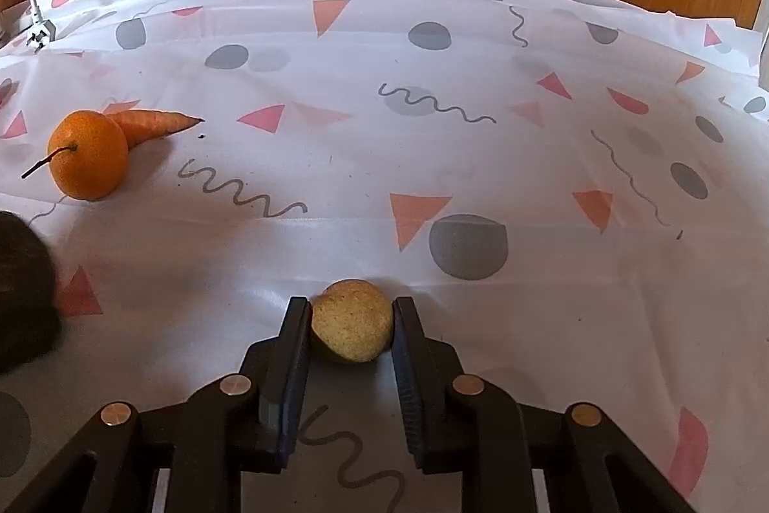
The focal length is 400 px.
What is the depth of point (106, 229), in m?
0.147
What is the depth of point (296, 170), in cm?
17.4
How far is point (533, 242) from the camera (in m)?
0.144
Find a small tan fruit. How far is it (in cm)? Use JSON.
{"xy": [353, 319], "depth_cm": 10.4}
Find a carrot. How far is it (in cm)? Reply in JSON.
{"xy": [137, 127], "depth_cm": 18.4}
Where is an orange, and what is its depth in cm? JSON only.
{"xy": [91, 164], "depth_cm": 14.5}
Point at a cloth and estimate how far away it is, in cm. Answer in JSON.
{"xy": [586, 199], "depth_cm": 16.1}
